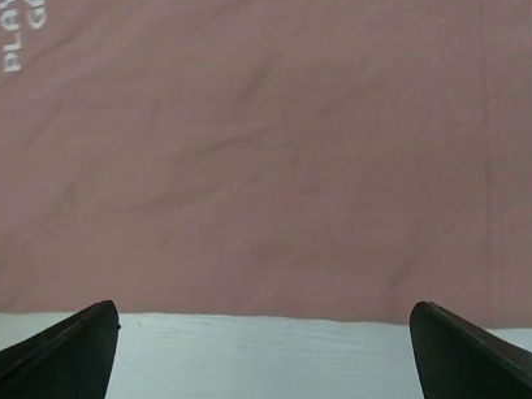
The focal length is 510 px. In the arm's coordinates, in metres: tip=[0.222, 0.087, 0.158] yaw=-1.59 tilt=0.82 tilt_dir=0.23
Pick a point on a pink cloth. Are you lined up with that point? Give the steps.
Pink cloth: at (273, 124)
Going straight down, the gripper lands at: (331, 263)
Error right in the picture ≈ -0.034 m
Error up in the picture ≈ 0.079 m
Picture right, in the arm's axes = (cos(yaw), sin(yaw)) = (cos(-1.59), sin(-1.59)) = (-0.019, -1.000)
Picture up, in the arm's axes = (-sin(yaw), cos(yaw)) = (1.000, -0.019)
Move = error right * picture right + error up * picture up = -0.034 * (-0.019, -1.000) + 0.079 * (1.000, -0.019) = (0.080, 0.032) m
New position = tip + move = (0.222, 0.087) + (0.080, 0.032) = (0.302, 0.119) m
Distance to move = sqrt(0.080^2 + 0.032^2) = 0.086 m
Lined up (within 0.02 m)? 0.086 >= 0.02, so no
